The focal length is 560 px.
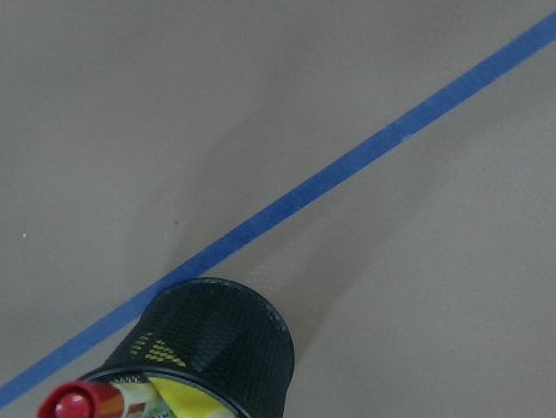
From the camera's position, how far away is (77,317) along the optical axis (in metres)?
0.29

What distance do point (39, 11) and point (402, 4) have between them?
6.50 inches

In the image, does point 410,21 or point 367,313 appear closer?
point 410,21

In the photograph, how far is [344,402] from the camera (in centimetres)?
28.2

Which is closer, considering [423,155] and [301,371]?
[423,155]

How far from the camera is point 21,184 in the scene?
0.27m

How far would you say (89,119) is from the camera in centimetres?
26.4

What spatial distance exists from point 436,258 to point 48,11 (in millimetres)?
214

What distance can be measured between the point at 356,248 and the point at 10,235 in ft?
0.57

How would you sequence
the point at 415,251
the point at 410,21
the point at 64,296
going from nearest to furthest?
the point at 410,21 → the point at 415,251 → the point at 64,296

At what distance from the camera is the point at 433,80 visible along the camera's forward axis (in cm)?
24.5

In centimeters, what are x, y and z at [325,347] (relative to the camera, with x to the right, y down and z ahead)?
(2.4, 6.9, 27.7)

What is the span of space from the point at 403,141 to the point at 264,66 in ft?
0.23

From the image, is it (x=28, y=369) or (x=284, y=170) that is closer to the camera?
(x=284, y=170)

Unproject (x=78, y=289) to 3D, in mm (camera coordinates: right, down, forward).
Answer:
(-102, 41, 283)

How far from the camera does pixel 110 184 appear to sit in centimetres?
27.0

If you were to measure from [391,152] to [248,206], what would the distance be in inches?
2.80

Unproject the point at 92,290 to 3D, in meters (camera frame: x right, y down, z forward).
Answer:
(-0.095, 0.042, 0.282)

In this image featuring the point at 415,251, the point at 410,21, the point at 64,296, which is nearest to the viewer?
the point at 410,21

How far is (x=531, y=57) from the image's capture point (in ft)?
0.79

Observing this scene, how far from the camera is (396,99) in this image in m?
0.25

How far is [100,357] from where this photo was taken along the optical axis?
0.29 m

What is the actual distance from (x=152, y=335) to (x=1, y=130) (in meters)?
0.13
